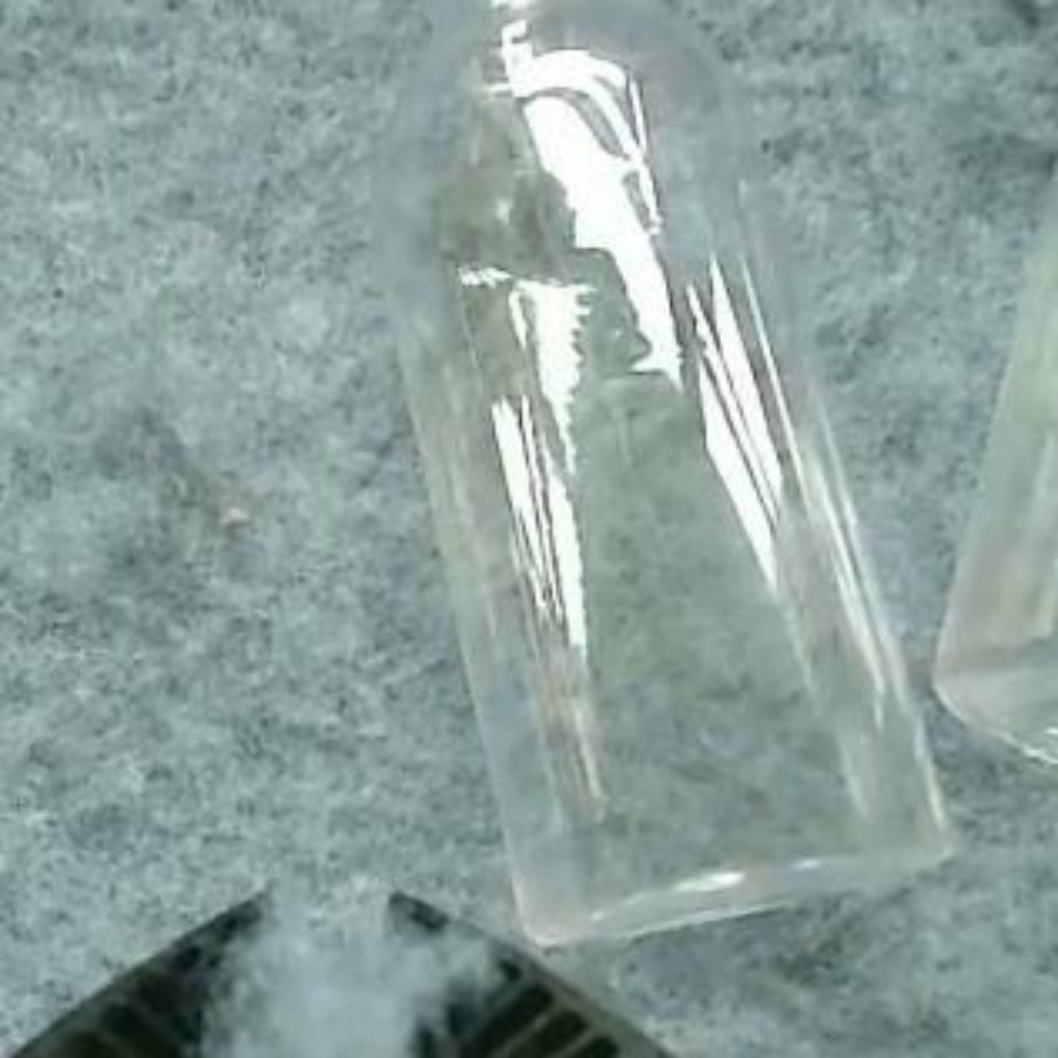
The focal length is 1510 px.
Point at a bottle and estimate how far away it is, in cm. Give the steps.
Location: (684, 664)
Opposite edges: (419, 454), (805, 370)
Apparent span = sqrt((805 - 419)**2 + (454 - 370)**2) = 395 px
True span ~ 4.8 cm
Depth = focal length * true span / apparent span = 1510 * 4.8 / 395 = 18.3 cm
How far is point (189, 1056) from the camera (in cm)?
12.0
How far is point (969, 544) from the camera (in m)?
0.177
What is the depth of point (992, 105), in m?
0.189
